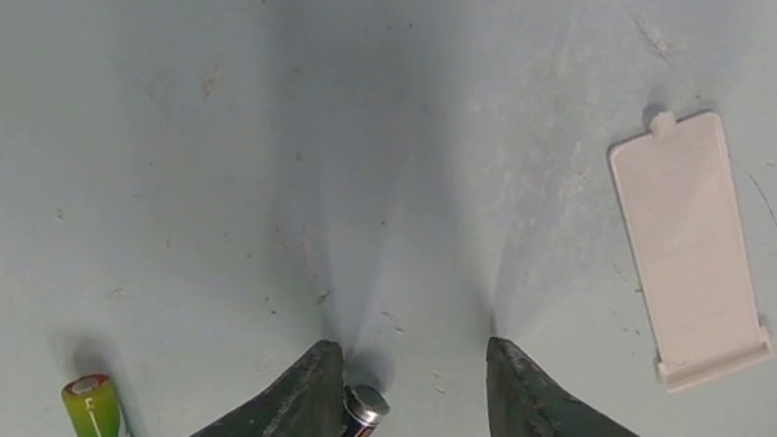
**how wide would u say the small white battery cover located at [671, 168] is**
Roughly 2.4 cm

**Tell me the distance from the viewpoint to the blackish battery located at [363, 402].**
Roughly 15.3 cm

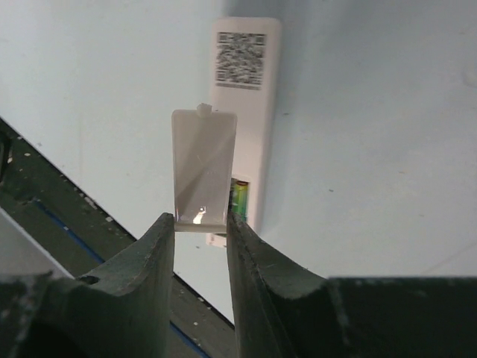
**how wide would u say the QR sticker located at [240, 46] is**
Roughly 2.6 cm

**Tell me the distance from the viewpoint to the QR sticker located at [240, 46].**
Roughly 16.7 cm

